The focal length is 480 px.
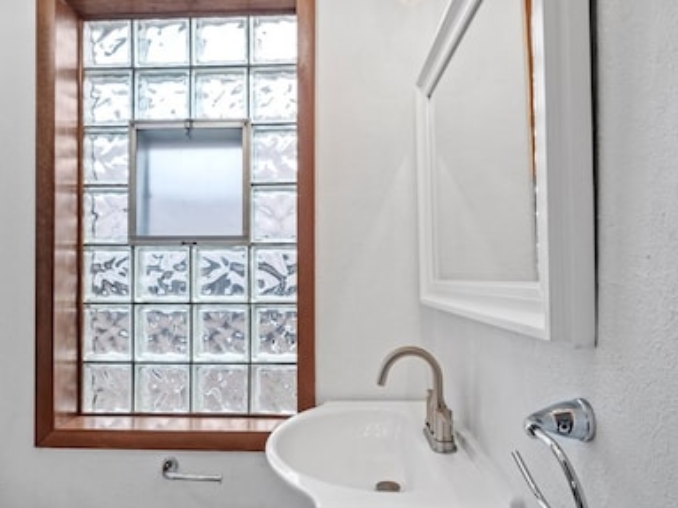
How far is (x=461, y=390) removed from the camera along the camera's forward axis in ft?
3.81

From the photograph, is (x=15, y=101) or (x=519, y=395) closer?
(x=519, y=395)

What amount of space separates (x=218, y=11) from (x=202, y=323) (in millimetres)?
1081

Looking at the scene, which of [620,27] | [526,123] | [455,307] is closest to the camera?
[620,27]

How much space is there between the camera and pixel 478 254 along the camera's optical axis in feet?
3.10

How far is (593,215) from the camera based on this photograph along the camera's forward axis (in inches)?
22.3

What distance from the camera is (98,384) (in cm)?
163

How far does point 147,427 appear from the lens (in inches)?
57.9

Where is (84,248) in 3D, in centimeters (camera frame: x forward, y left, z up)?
(164, 90, 2)

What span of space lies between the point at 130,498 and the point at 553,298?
143cm

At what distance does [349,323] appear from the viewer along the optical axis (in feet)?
4.89

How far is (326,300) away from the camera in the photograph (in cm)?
149

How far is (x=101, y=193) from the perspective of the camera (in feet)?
5.42

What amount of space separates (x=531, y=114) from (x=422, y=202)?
28.1 inches

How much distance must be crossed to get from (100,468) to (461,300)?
48.1 inches

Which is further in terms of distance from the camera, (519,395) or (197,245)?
(197,245)

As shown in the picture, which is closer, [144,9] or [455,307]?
[455,307]

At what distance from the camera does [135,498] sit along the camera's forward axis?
4.69 feet

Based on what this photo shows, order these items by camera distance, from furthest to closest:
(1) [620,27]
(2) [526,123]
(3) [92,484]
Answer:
1. (3) [92,484]
2. (2) [526,123]
3. (1) [620,27]

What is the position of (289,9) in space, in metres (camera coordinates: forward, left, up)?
(1.65, 0.17, 0.83)

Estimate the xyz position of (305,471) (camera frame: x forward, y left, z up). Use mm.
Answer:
(1177, 87, -543)

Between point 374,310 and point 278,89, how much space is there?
2.75 feet

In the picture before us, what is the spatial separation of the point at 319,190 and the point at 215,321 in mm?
589
